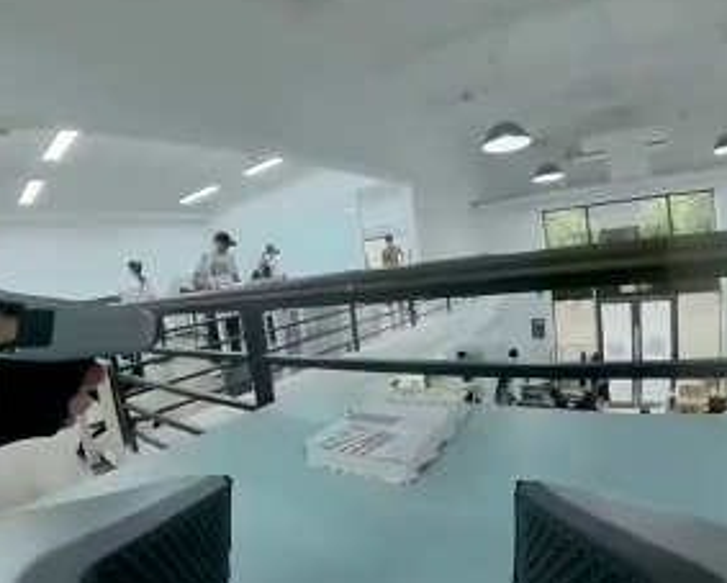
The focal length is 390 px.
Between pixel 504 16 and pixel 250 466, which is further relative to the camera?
pixel 504 16

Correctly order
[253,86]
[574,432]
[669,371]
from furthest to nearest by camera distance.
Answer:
[253,86], [669,371], [574,432]

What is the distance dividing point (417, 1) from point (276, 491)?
4.099 metres

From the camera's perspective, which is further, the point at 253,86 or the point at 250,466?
the point at 253,86

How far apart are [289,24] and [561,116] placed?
409.6 centimetres

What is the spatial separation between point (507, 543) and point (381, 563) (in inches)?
4.61

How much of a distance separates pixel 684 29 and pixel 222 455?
545.9 cm

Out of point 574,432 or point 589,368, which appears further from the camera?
point 589,368

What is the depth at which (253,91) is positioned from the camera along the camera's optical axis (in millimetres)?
3032

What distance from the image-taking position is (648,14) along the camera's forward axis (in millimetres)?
2934

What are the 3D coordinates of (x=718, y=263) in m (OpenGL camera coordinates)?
(0.569, 0.046, -0.491)

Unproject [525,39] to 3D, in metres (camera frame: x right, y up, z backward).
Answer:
(1.770, 2.767, -3.629)

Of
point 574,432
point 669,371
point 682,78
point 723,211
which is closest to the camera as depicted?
point 574,432

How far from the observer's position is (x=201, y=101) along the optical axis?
2674 millimetres

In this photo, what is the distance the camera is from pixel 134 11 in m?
2.090

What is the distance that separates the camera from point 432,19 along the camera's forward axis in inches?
133.75

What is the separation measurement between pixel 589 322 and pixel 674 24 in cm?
493.5

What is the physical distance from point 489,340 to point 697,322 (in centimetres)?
354.7

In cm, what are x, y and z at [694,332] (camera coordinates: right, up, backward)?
(542.2, -67.3, -517.4)

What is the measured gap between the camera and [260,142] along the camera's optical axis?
3.188 m

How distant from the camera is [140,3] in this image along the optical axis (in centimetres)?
210.6

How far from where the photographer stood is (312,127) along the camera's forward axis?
11.987ft

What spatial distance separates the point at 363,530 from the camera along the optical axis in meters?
0.362
